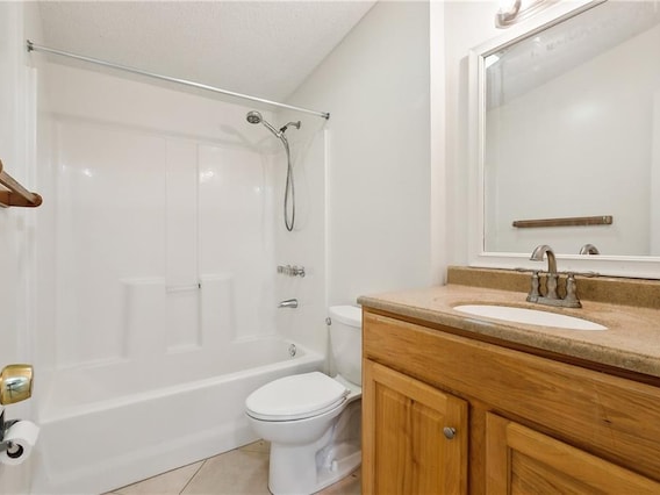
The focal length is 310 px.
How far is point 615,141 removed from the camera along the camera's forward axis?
1.05 m

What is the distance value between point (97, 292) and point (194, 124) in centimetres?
138

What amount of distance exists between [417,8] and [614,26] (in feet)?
2.45

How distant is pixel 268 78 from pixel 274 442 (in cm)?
222

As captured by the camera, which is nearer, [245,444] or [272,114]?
[245,444]

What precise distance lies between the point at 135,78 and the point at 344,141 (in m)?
1.53

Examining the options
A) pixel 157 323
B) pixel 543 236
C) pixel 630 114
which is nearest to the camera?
pixel 630 114

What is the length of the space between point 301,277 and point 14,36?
1837mm

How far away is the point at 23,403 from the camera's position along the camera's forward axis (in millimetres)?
1161

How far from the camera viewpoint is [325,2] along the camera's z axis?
1582 millimetres

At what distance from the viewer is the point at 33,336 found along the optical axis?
124cm

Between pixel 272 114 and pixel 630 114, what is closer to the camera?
pixel 630 114

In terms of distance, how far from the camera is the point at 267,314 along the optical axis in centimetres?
266

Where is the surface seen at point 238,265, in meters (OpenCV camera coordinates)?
(-0.75, 0.15, 2.55)

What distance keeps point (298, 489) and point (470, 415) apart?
103cm

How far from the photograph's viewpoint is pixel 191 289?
2.33 m

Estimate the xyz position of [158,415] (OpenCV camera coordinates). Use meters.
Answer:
(-0.83, 0.81, 1.48)

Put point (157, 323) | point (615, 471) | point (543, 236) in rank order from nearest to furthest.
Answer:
point (615, 471) < point (543, 236) < point (157, 323)

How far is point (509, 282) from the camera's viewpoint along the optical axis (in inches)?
47.6

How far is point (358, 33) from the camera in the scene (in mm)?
1775

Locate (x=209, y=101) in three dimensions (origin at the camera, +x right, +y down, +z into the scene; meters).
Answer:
(-0.93, -1.13, 2.39)

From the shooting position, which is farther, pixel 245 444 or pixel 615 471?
pixel 245 444

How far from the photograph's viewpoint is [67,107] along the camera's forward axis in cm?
192
